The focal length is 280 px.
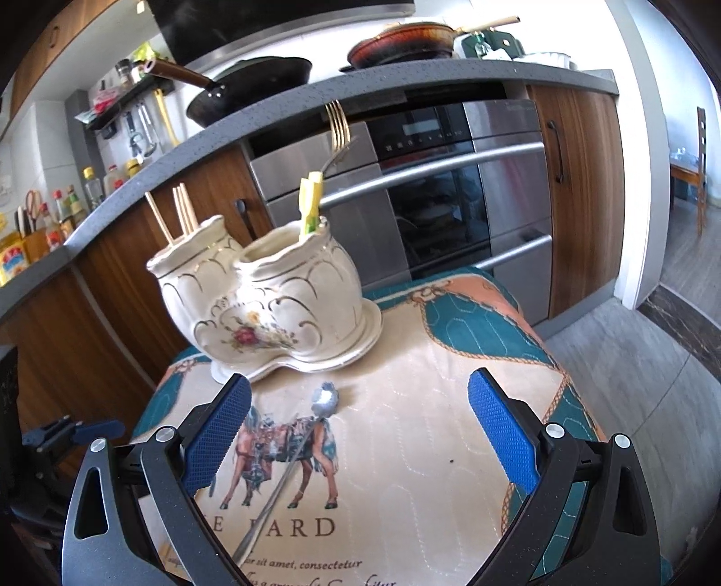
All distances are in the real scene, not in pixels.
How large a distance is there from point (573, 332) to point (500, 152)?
2.283ft

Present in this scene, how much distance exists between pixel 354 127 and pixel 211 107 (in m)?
0.388

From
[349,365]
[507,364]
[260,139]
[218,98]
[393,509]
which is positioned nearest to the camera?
[393,509]

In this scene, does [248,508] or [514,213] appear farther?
[514,213]

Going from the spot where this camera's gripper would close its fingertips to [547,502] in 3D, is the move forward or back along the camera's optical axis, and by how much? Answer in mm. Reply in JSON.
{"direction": "back", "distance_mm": 91}

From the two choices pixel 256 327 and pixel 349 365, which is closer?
pixel 256 327

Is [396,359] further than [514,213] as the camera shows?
No

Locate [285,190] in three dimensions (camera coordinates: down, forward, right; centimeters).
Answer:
(-17.7, 42.2, -12.4)

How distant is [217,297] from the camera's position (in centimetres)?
19.6

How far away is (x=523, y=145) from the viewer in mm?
409

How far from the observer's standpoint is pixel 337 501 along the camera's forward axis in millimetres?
137

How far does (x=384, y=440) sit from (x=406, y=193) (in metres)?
0.412

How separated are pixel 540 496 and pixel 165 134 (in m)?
1.194

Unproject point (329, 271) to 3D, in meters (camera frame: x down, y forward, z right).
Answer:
(-0.019, 0.195, -0.022)

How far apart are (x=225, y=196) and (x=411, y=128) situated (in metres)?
0.338

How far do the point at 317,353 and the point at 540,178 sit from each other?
1.992 feet

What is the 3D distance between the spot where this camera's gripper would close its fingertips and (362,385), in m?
0.092

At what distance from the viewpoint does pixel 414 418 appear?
0.174 metres

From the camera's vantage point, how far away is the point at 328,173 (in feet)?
1.388

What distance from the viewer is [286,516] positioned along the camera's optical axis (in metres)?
0.132

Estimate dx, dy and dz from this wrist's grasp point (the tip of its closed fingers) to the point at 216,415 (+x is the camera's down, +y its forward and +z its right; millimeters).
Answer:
(4, -50, -50)

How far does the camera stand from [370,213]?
468 mm

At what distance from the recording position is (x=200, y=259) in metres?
0.188

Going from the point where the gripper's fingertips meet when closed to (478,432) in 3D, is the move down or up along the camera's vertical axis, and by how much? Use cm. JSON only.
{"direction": "down", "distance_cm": 4.7}

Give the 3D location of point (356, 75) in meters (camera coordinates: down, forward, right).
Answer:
(-0.345, 0.329, -0.007)

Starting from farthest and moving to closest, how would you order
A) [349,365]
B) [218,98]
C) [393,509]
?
[218,98], [349,365], [393,509]

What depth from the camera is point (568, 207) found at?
537 mm
